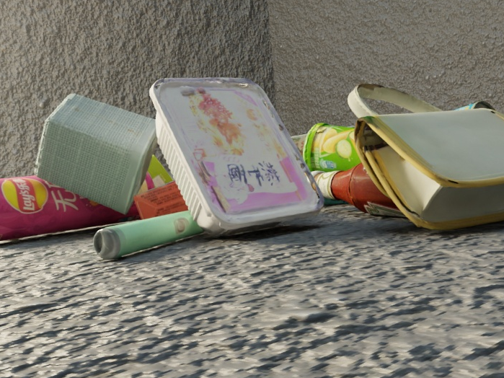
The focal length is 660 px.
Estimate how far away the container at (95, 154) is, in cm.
73.9
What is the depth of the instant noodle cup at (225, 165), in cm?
65.3
